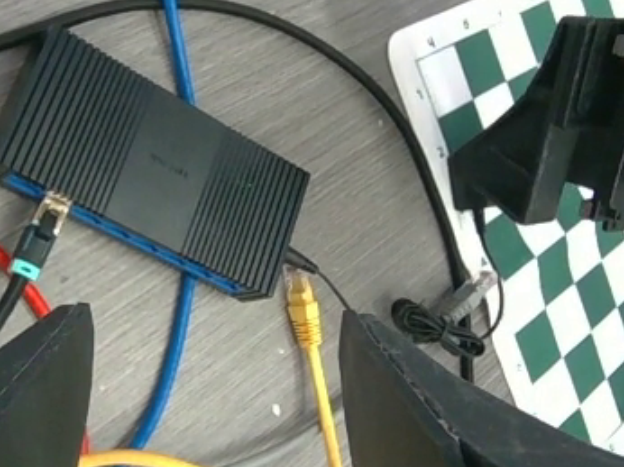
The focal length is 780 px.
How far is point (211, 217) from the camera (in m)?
0.35
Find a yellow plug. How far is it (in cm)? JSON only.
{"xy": [303, 312], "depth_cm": 39.5}
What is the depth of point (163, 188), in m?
0.34
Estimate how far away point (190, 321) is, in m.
0.37
